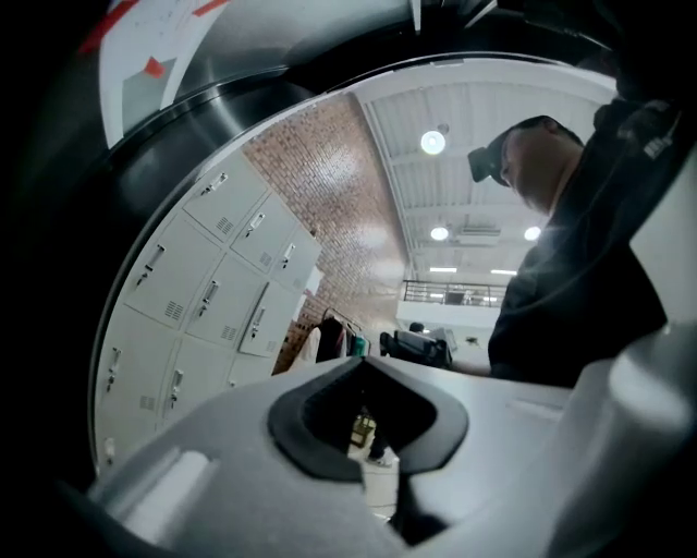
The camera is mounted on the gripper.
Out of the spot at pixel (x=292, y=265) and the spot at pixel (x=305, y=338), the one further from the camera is the spot at pixel (x=305, y=338).
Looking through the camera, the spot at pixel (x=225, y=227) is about 2.1 ft away.
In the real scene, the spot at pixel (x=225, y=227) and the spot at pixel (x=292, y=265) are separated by 1.5 ft, point to point.
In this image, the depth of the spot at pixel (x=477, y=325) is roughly 13.4 ft.
